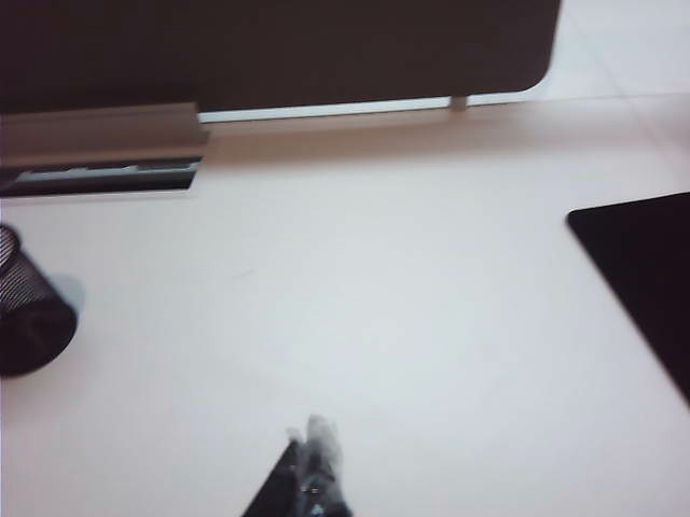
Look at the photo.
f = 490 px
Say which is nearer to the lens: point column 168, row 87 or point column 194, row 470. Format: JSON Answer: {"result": "point column 194, row 470"}
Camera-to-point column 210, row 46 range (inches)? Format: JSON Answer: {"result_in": 22.2}
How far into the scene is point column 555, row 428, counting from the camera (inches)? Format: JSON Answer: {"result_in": 13.1}
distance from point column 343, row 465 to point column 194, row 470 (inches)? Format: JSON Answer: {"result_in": 4.0}
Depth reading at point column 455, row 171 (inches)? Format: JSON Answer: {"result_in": 21.4}
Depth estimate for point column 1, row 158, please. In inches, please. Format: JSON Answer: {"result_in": 25.6}
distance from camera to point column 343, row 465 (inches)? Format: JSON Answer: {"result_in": 13.0}
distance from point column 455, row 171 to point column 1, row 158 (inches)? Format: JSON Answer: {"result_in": 23.2}
